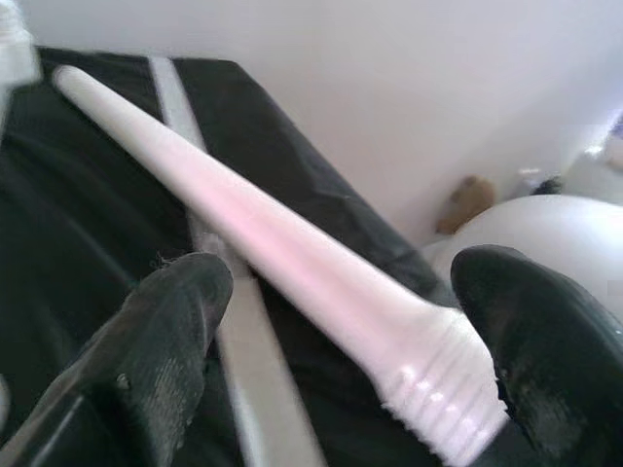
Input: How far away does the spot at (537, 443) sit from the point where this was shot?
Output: 6.7 cm
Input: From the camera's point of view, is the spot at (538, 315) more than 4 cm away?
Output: Yes
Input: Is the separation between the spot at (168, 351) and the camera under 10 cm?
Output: Yes
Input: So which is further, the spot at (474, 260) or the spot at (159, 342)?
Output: The spot at (474, 260)
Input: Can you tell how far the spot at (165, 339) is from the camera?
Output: 6.6 cm
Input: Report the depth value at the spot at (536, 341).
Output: 6.8 cm
